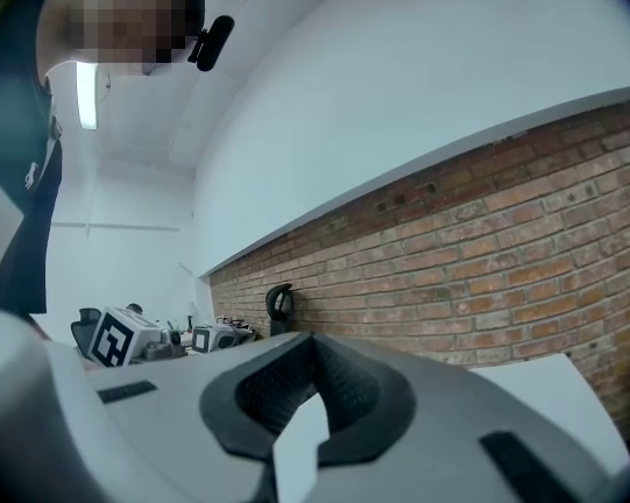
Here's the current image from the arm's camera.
Relative to the camera, is point x=375, y=249 nearer than point x=264, y=192? Return a boolean. True
I want to know how far point x=375, y=249 is from point x=163, y=182. ~2812 mm
Point x=262, y=248 from point x=264, y=192, distance? ~419 mm
